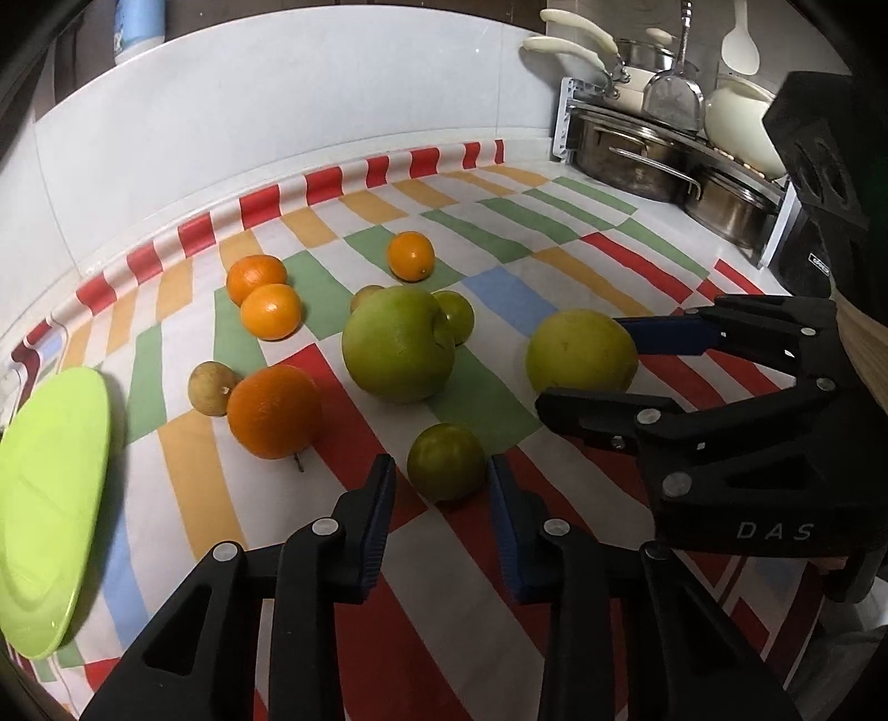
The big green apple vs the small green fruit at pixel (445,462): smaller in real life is the small green fruit.
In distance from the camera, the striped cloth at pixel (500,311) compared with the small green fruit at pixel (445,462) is farther.
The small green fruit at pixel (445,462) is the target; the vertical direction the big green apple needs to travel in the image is down.
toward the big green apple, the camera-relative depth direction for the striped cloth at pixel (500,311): closer
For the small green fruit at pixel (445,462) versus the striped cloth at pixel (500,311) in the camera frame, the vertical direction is down.
